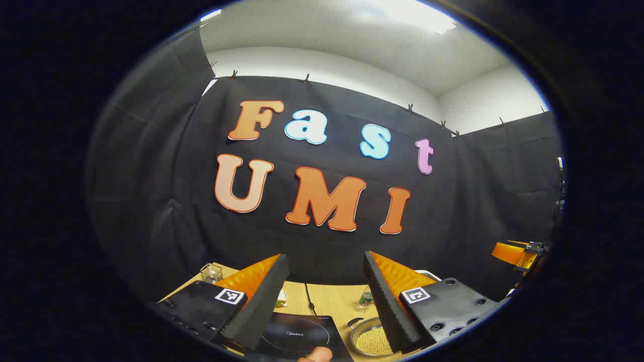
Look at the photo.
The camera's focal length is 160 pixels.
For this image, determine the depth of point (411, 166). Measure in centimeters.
88.3

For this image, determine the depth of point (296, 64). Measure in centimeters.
170.6

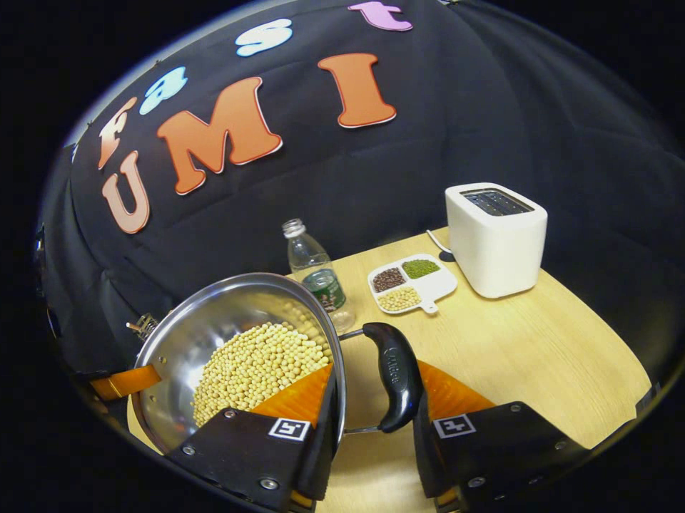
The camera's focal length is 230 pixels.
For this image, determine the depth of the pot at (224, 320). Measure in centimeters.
23.9

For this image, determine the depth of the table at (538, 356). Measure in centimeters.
18.6

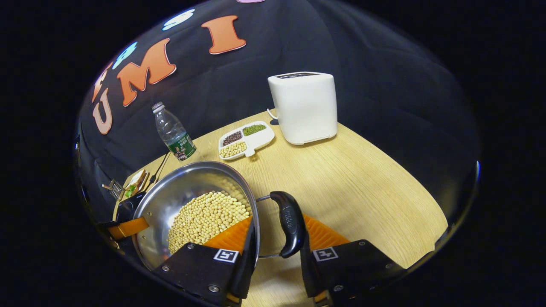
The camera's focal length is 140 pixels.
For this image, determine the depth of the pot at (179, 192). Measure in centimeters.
21.6

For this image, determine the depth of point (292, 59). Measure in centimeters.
45.7

